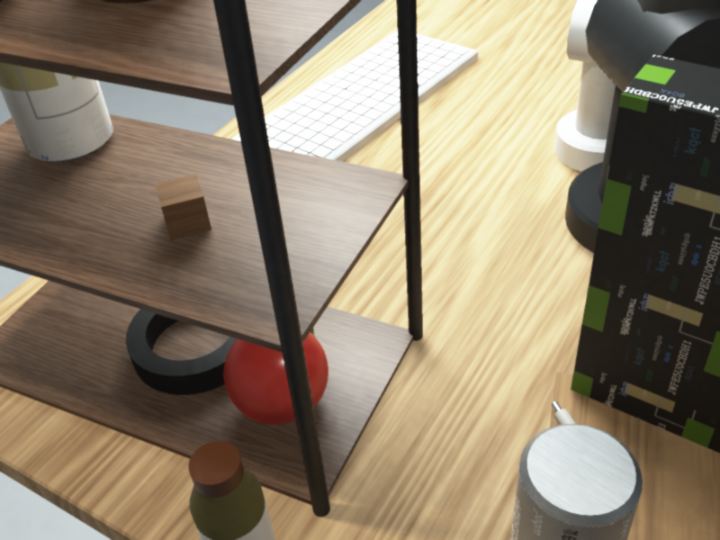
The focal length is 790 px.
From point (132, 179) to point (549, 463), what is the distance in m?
0.363

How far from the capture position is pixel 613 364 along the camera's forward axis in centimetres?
58.3

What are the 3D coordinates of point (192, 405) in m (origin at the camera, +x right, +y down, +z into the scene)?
(-0.135, 0.109, 0.635)

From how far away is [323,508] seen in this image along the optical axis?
1.812 ft

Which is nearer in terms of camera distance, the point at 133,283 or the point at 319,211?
the point at 133,283

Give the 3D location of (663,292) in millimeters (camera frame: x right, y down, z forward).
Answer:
(199, 14, 518)

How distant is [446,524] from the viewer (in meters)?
0.548

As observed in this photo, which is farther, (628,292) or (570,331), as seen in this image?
(570,331)

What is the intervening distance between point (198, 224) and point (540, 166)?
0.456m

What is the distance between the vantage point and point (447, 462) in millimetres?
586

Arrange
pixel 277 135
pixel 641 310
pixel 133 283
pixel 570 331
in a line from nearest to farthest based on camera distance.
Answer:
pixel 133 283 < pixel 641 310 < pixel 570 331 < pixel 277 135

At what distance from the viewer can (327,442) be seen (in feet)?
1.968

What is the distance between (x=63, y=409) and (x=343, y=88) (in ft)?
1.743

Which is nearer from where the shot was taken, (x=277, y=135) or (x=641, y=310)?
(x=641, y=310)

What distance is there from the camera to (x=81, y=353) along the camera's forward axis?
2.255ft

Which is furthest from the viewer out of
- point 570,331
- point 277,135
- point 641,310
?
point 277,135

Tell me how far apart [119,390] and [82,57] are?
1.123 ft

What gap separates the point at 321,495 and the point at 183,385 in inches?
6.37

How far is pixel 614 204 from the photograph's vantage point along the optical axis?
0.500 meters

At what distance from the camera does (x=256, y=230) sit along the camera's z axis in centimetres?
53.7

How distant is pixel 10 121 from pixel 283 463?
37.2cm

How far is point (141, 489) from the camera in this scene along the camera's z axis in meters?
0.586

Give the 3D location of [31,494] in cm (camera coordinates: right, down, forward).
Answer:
(-60.4, 41.4, 145.2)
